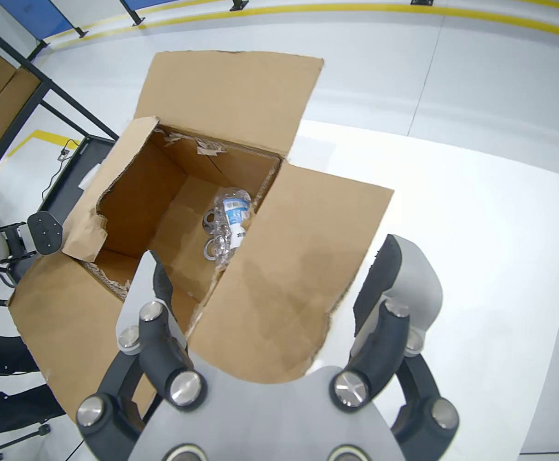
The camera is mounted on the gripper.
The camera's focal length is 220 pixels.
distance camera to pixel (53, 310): 10.8 inches
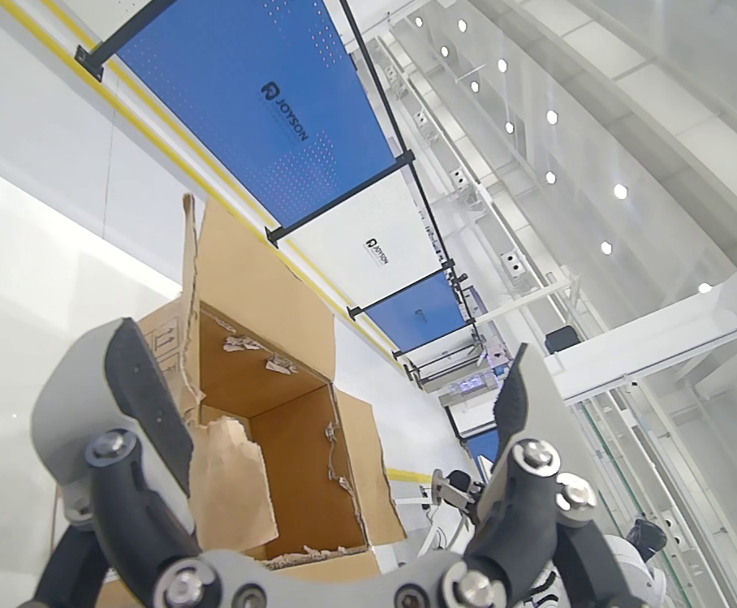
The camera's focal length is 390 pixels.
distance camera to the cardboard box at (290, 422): 23.7 inches
